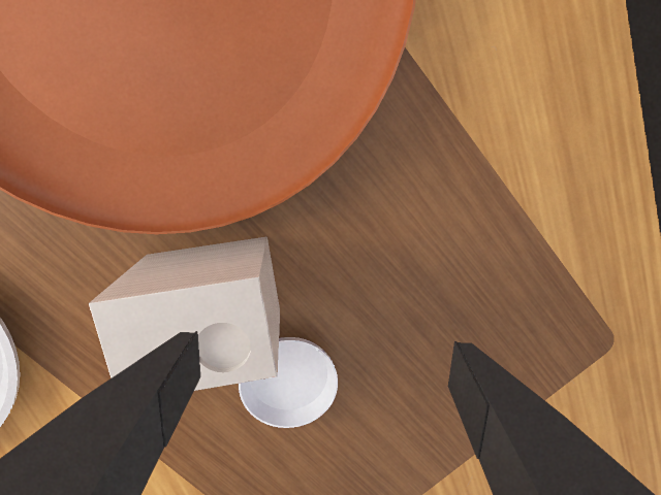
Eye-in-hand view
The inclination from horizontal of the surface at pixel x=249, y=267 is 90 deg.
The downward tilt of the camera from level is 74 deg.
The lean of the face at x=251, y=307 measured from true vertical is 90 deg.
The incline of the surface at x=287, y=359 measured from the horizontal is 0 deg.
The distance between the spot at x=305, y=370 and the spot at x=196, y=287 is 0.12 m.
